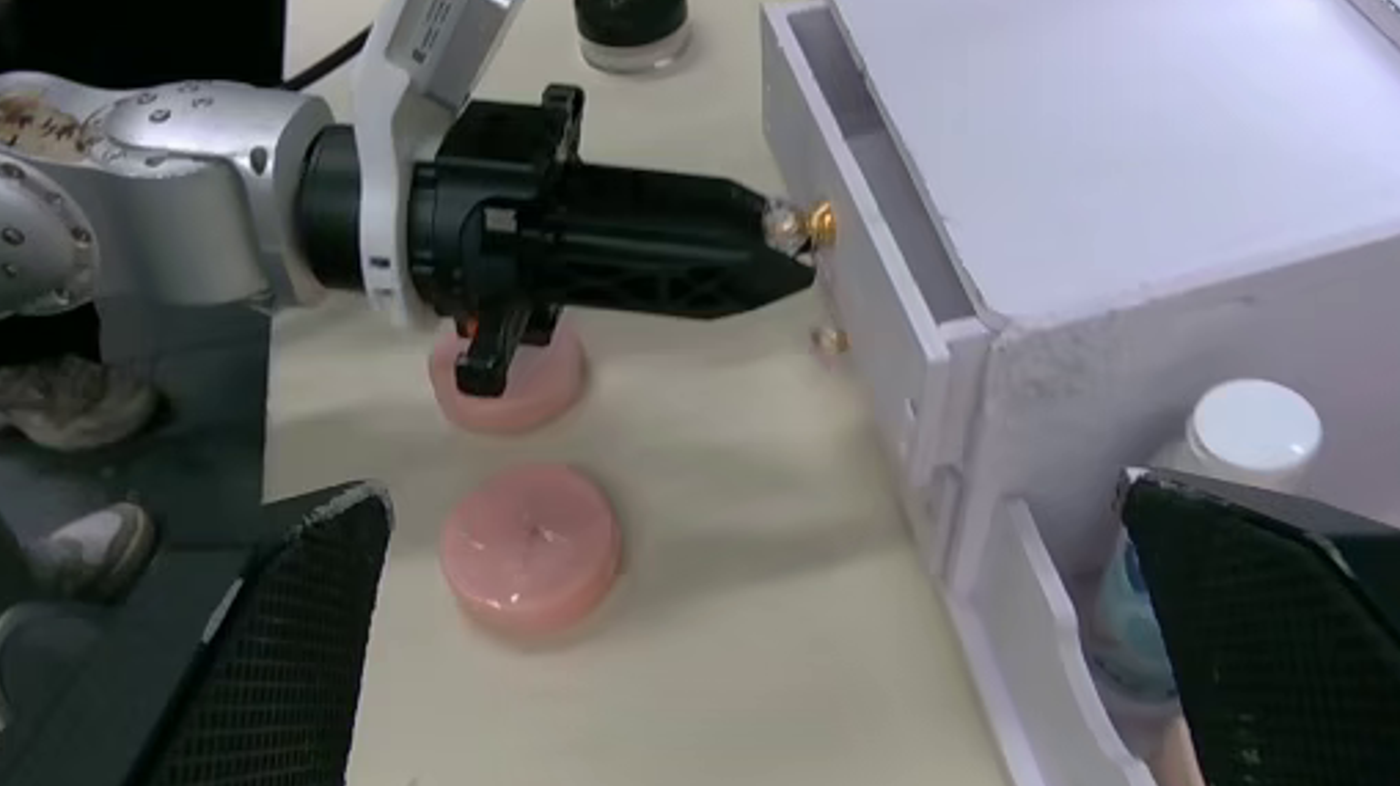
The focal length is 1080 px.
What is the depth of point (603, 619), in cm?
31.8
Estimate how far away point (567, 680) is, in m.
0.308
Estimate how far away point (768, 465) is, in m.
0.348
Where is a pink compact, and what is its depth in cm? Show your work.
Position in the image: (529, 545)
Edge pixels: (459, 601), (606, 504)
Apparent size = sqrt((606 - 459)^2 + (601 - 504)^2) = 176 px
True size ≈ 5.2 cm
Distance from the camera = focal length * true size / apparent size = 1080 * 5.2 / 176 = 31.9 cm
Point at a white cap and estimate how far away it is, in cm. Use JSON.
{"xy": [1250, 430], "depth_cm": 19.9}
